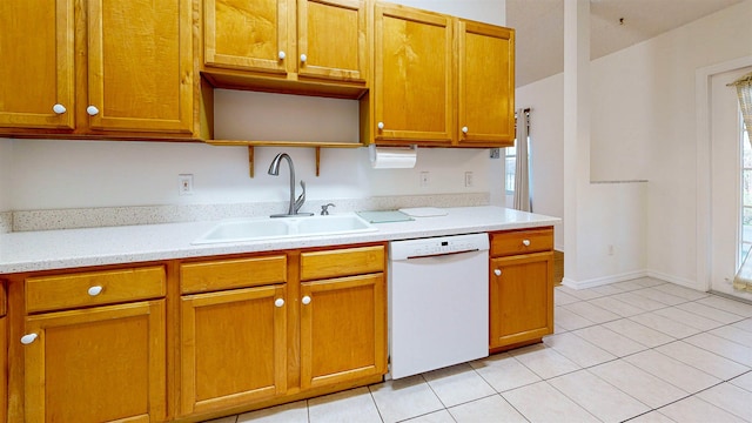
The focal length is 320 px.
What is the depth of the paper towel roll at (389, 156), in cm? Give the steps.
Edge pixels: (369, 156), (417, 156)
Actual size ≈ 30.2 cm
Size in pixels = 417 − 369 = 48 px
Depth = focal length × actual size ÷ size in pixels = 320 × 30.2 ÷ 48 = 201.3 cm
